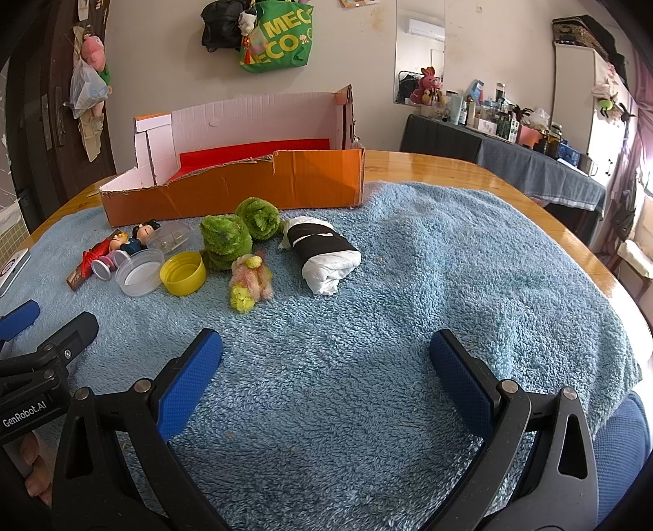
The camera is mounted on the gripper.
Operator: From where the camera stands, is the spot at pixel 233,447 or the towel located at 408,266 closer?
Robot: The spot at pixel 233,447
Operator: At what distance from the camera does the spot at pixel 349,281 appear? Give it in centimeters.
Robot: 14.2 cm
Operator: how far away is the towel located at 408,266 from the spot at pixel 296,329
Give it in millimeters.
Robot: 80 mm
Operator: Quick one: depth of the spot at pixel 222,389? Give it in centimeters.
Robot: 8.9 cm
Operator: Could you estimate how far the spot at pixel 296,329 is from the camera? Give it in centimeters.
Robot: 11.6 cm
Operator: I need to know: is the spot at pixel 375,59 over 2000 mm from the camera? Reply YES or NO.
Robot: NO
